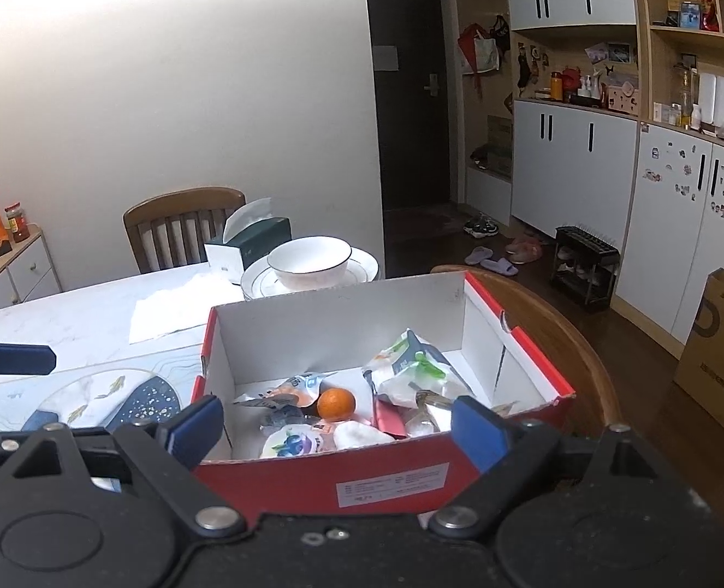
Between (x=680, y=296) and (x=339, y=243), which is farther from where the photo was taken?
(x=680, y=296)

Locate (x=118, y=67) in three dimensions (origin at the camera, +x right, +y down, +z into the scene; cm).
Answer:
(-77.6, -74.7, 99.8)

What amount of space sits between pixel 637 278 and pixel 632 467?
6.572 ft

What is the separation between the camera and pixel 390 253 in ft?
8.25

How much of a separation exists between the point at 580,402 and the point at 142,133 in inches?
53.92

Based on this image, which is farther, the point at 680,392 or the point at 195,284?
the point at 680,392

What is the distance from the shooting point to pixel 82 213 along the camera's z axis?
1.16m

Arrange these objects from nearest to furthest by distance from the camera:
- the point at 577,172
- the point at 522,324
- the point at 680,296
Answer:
the point at 522,324 < the point at 680,296 < the point at 577,172

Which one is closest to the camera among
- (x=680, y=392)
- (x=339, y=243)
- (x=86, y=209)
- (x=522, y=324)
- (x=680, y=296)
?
(x=522, y=324)

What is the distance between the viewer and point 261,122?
123.5 cm

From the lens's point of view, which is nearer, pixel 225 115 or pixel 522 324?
pixel 522 324

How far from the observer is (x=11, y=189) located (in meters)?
1.02

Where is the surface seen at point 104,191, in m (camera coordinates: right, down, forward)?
(-0.873, -0.360, 1.158)

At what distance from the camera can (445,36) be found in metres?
2.63

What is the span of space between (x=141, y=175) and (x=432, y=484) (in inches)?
52.12

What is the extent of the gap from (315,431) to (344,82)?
1243 millimetres

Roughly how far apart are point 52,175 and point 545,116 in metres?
2.39

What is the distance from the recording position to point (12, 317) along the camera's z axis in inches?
24.30

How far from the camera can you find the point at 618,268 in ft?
5.71

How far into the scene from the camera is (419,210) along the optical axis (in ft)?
10.28

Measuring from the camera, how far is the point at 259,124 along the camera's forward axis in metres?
1.24

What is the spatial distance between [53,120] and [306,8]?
933 millimetres

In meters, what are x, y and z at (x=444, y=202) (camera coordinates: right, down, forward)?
(0.685, -0.756, 3.260)
